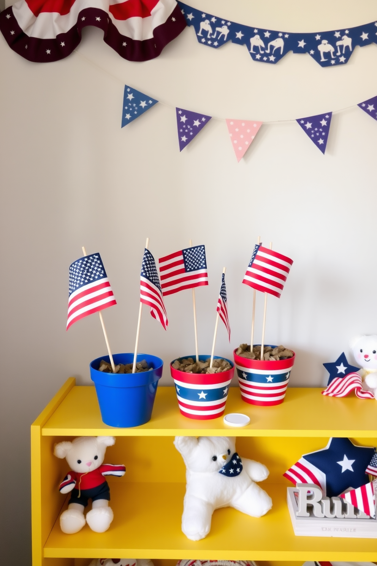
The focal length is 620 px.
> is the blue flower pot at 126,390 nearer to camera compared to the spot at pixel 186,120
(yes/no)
Yes.
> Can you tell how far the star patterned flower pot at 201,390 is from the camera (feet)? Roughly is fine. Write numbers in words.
Four feet.
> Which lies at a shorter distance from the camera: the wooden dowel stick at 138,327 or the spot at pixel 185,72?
The wooden dowel stick at 138,327.
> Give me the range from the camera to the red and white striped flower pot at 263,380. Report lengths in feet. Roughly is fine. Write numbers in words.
Four feet.
